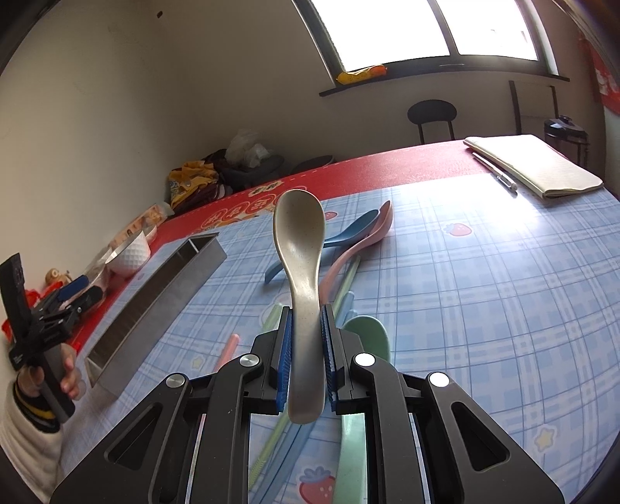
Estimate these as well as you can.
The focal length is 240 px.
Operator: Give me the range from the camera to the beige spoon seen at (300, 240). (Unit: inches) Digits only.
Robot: 5.9
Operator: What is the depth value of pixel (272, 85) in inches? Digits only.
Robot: 39.9
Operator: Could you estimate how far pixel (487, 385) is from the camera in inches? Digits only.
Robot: 3.8
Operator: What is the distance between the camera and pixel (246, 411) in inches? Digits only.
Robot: 2.4
